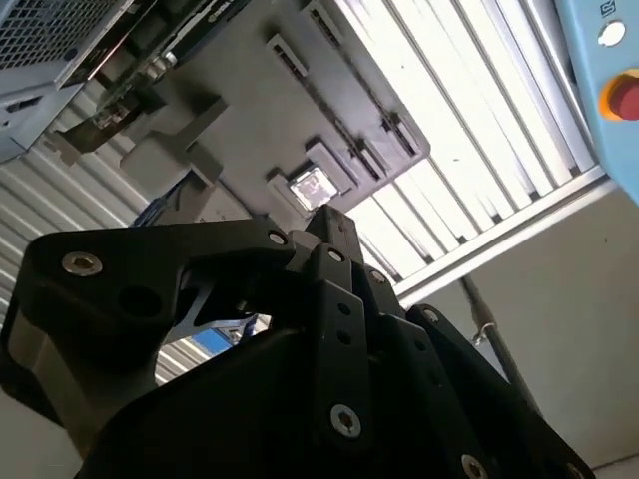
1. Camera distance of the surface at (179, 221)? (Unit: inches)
11
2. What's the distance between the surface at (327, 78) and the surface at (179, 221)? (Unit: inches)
6
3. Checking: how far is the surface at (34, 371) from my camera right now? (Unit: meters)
0.07
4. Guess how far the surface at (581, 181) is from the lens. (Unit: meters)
0.37
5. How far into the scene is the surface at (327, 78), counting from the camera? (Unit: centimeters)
32
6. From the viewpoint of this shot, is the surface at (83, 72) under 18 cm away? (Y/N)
N
